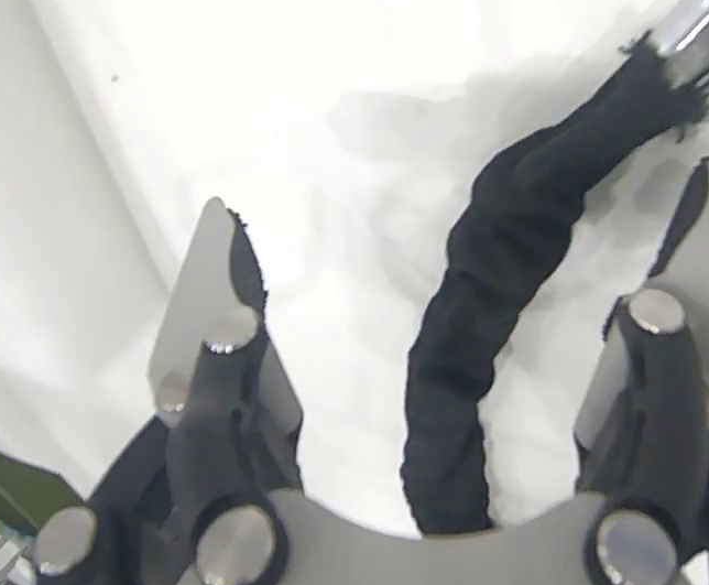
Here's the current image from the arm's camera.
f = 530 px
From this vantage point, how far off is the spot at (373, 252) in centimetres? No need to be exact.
Approx. 17 centimetres

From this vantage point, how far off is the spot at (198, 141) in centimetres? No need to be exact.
Approx. 18 centimetres

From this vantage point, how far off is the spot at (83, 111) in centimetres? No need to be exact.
Approx. 19 centimetres

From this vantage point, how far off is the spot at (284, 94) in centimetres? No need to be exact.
Approx. 15 centimetres

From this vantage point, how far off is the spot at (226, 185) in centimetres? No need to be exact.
Approx. 18 centimetres

